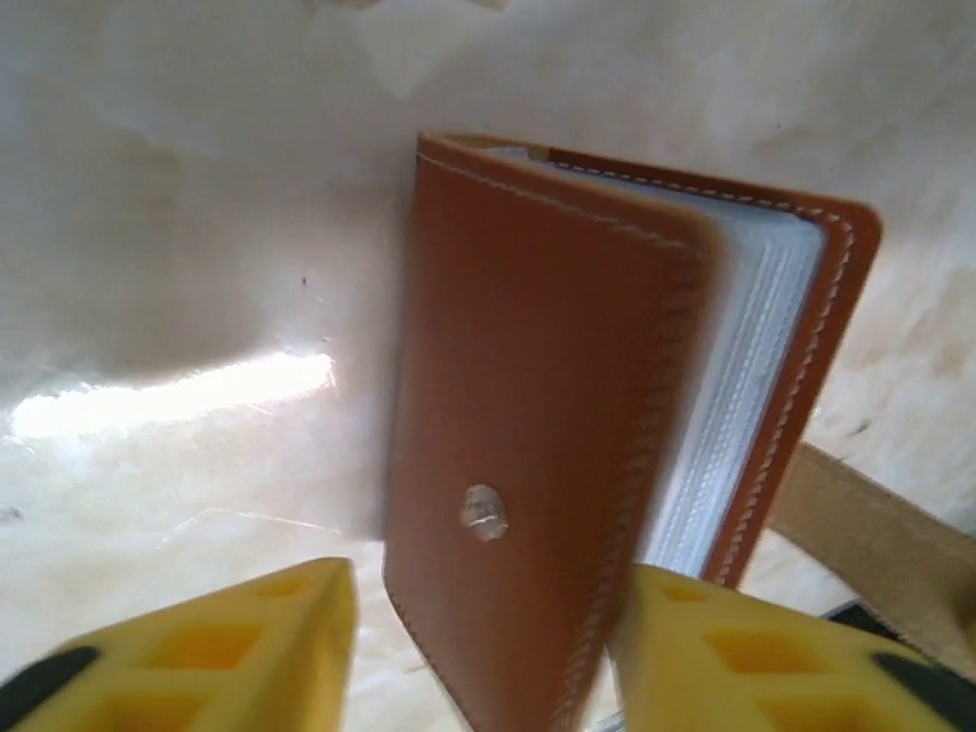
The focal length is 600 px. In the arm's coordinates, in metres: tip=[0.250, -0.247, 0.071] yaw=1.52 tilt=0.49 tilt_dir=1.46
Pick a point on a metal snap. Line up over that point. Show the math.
Metal snap: at (484, 513)
Spot straight below the gripper: (366, 417)
Gap right in the picture ≈ 0.006 m
Gap up in the picture ≈ 0.003 m
Picture right, in the arm's axes = (cos(yaw), sin(yaw)) = (cos(1.52), sin(1.52)) = (0.051, 0.999)
Picture up, in the arm's axes = (-sin(yaw), cos(yaw)) = (-0.999, 0.051)
Move = gap right × picture right + gap up × picture up = 0.006 × (0.051, 0.999) + 0.003 × (-0.999, 0.051) = (-0.003, 0.006) m
Target = tip + move = (0.250, -0.247) + (-0.003, 0.006) = (0.247, -0.241) m
Distance to move = √((-0.003)² + 0.006²) = 0.007 m
Lined up before the move (within 0.02 m)? 0.007 < 0.02, so yes
